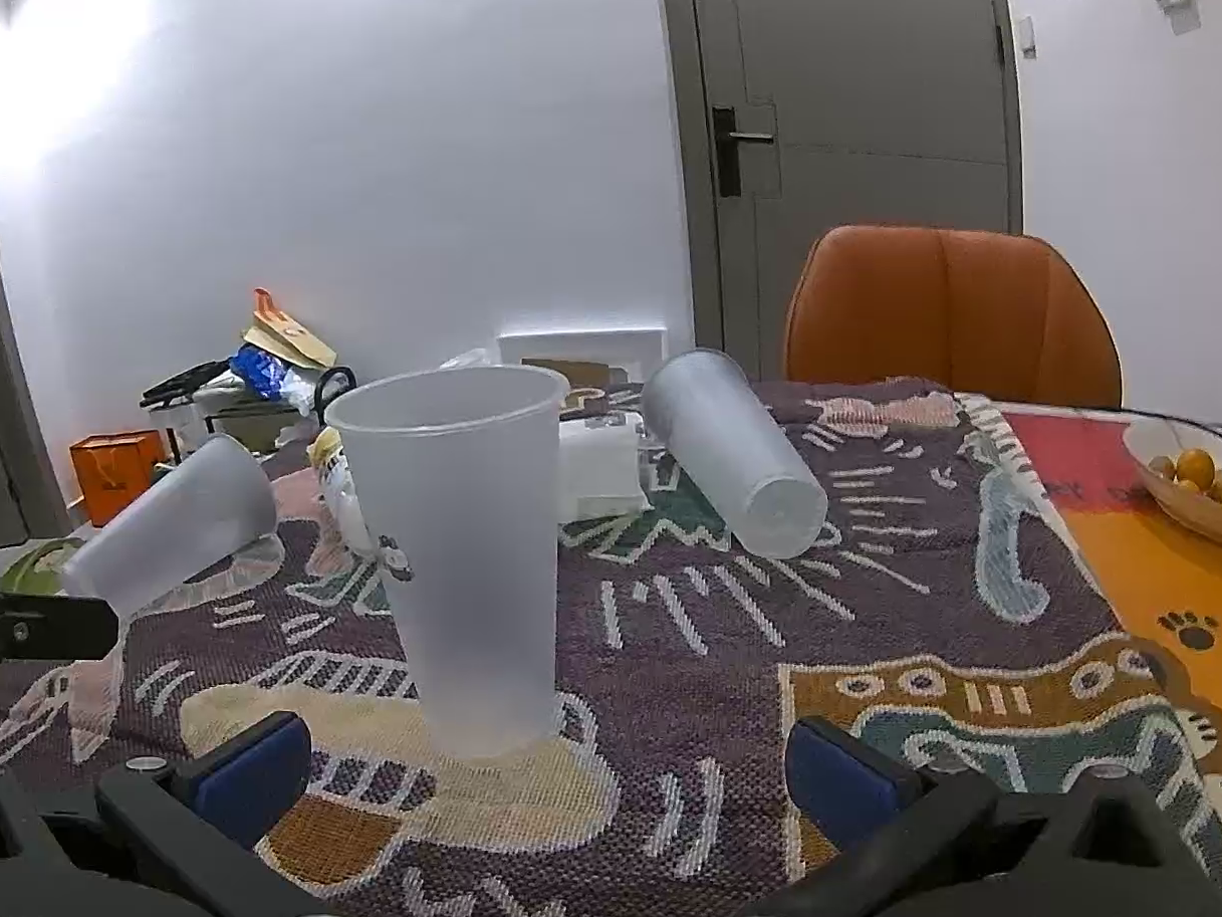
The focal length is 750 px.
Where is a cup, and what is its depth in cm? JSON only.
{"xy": [465, 560], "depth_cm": 24.7}
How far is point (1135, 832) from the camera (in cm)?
6.3
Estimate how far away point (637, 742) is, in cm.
29.8
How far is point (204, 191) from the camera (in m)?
1.922
